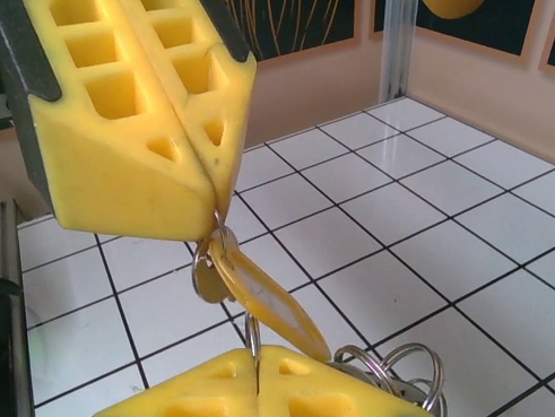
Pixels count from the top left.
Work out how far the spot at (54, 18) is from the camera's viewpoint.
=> ~89mm.
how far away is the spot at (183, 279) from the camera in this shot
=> ~509mm.
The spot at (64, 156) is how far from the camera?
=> ~83mm.
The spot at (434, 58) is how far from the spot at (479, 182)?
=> ~307mm.
